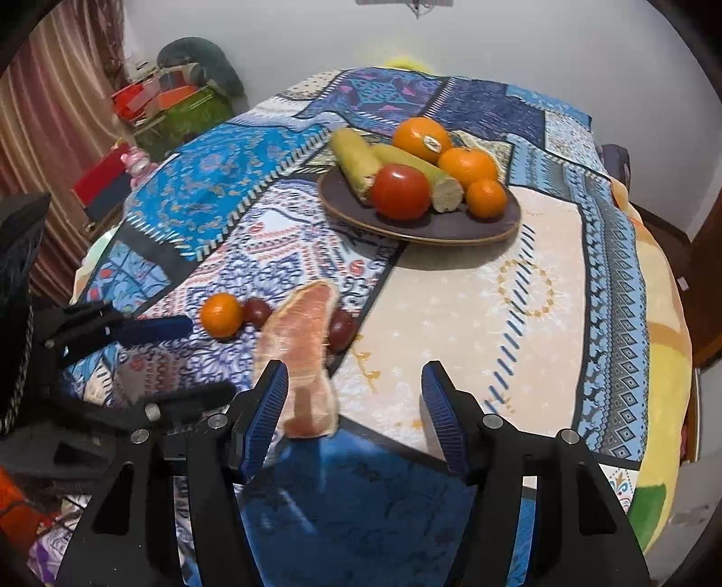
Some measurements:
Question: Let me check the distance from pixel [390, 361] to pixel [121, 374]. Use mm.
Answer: 202 millimeters

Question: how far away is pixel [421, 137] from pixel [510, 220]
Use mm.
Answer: 127 millimeters

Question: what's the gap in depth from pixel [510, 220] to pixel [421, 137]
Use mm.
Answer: 41 millimeters

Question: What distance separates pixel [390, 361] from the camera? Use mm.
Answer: 170 millimeters

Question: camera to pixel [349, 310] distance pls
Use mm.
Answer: 194 millimeters

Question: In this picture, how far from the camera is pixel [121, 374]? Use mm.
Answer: 153 millimeters

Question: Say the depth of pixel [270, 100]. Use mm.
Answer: 427 millimeters

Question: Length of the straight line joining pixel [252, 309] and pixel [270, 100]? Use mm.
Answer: 471 millimeters

